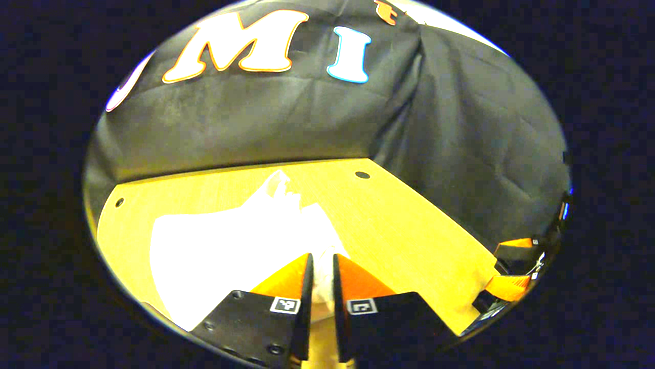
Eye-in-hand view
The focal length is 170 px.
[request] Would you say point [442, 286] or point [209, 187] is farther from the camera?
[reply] point [209, 187]
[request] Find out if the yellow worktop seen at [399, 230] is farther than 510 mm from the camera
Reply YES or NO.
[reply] NO
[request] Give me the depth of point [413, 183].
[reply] approx. 708 mm
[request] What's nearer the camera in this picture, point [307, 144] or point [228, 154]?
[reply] point [228, 154]
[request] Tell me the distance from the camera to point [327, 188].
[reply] approx. 428 mm
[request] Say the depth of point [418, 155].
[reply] approx. 651 mm
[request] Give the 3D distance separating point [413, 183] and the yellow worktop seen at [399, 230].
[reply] approx. 476 mm
